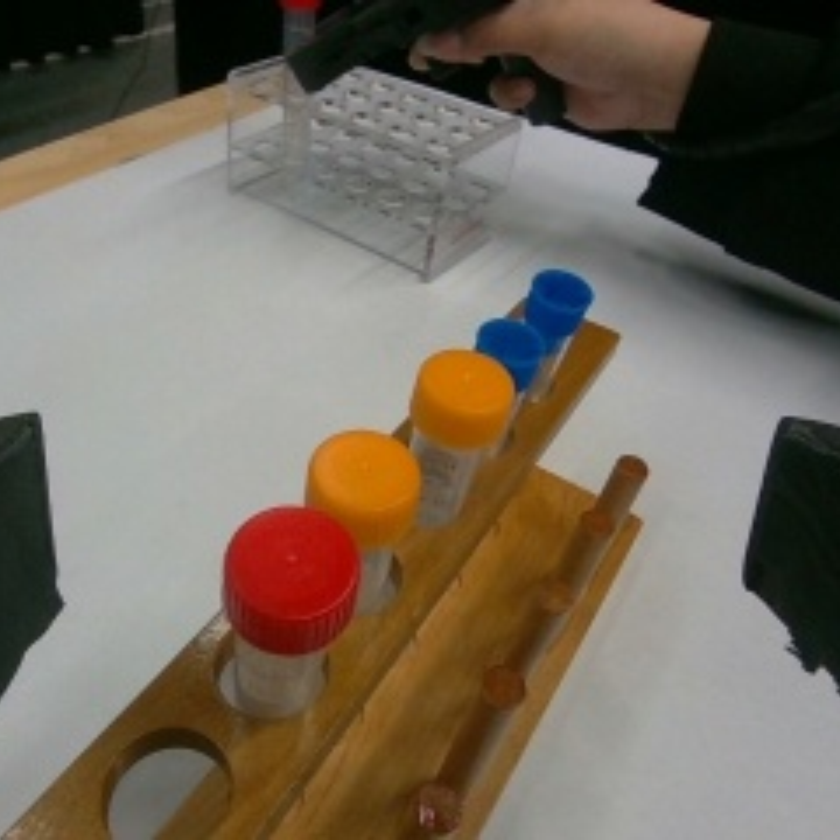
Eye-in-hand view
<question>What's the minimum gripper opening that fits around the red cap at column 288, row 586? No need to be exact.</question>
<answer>2 cm</answer>
